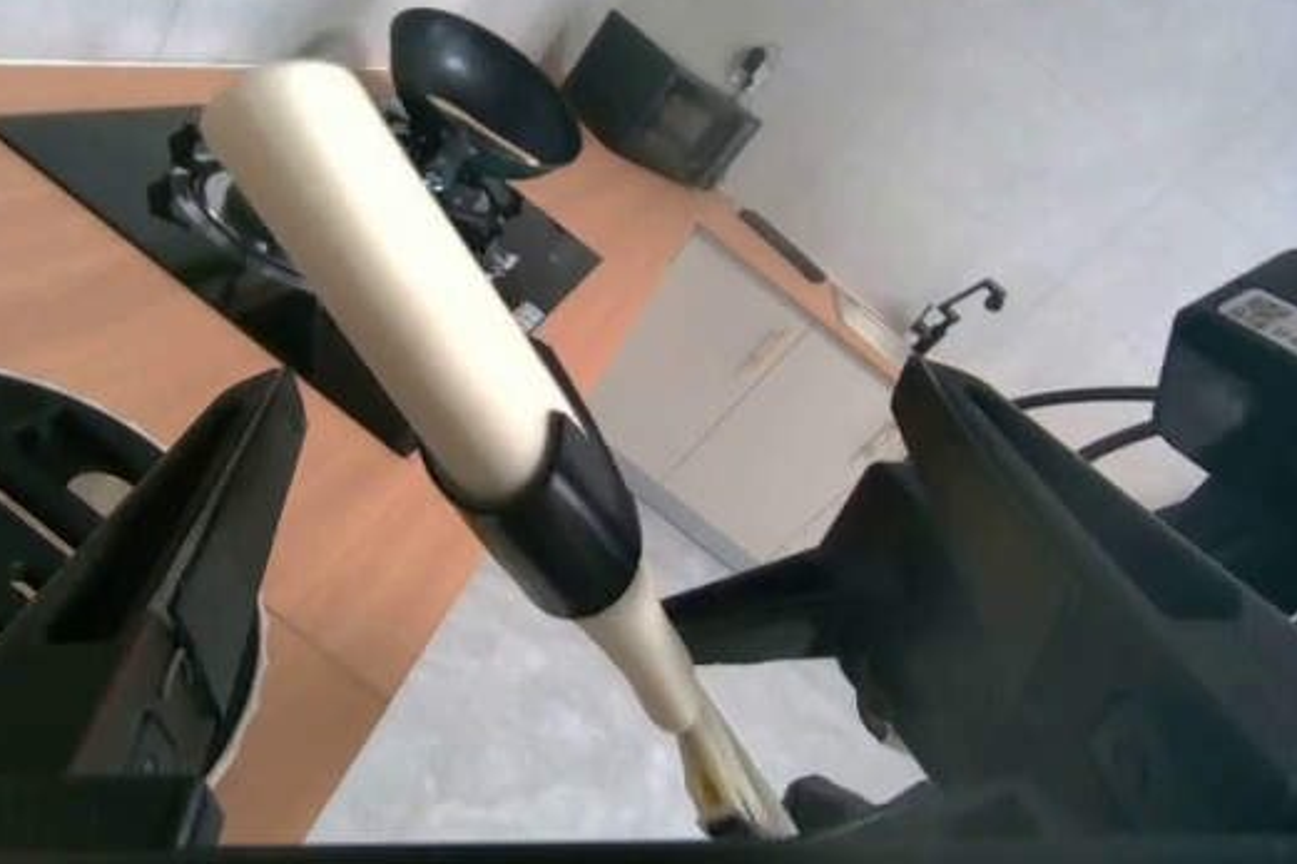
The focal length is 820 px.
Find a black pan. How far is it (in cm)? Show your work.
Position in the image: (459, 65)
Endpoints: (392, 30), (566, 162)
Apparent span = √((566 - 392)² + (162 - 30)²) = 218 px
Physical span ≈ 27.4 cm
Distance = focal length · physical span / apparent span = 820 · 27.4 / 218 = 103.1 cm
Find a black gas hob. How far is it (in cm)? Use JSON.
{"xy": [128, 158], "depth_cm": 72.4}
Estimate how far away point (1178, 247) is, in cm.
202.5
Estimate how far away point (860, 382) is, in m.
2.05
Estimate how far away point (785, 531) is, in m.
2.29
